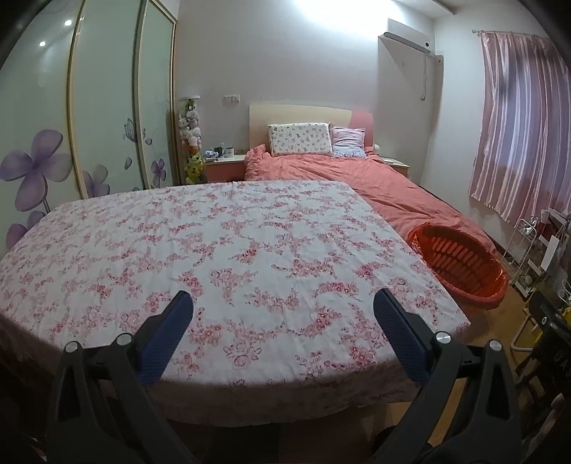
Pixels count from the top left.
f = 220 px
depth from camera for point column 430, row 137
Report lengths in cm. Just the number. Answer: 249
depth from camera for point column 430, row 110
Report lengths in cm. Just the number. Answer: 229
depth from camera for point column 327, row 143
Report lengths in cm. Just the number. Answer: 218
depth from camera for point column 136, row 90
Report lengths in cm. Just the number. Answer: 112
